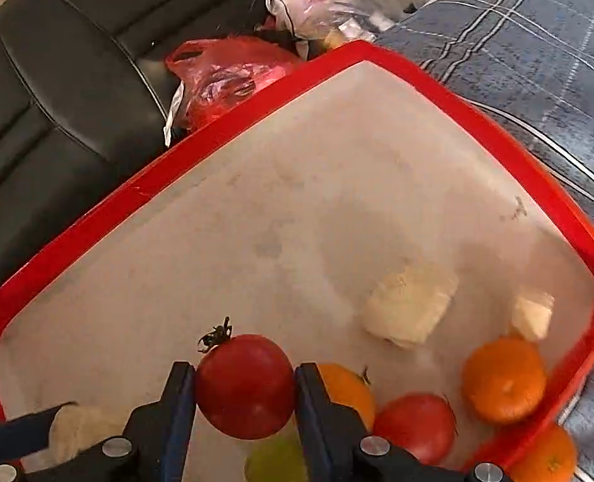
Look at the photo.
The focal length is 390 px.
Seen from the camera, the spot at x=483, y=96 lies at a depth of 21.8 cm.
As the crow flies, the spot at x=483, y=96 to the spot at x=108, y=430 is 27.6 cm.
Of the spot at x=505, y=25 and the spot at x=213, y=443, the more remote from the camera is the spot at x=505, y=25.
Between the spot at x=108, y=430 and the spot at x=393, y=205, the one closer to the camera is the spot at x=108, y=430.
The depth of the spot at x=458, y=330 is 16.0 cm.
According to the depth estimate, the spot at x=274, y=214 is 19.8 cm from the camera.
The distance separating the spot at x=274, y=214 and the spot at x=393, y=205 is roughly 6.1 cm.
